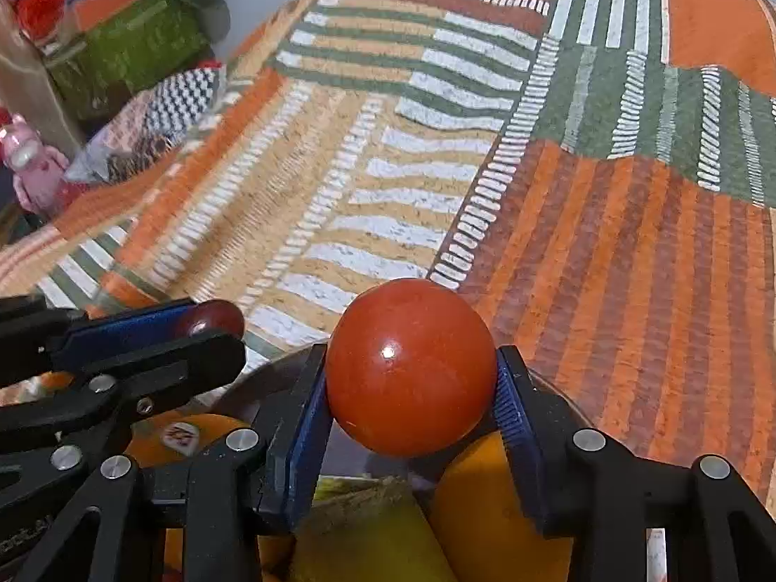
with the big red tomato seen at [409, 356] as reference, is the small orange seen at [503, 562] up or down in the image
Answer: down
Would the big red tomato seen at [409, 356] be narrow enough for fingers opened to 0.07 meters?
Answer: yes
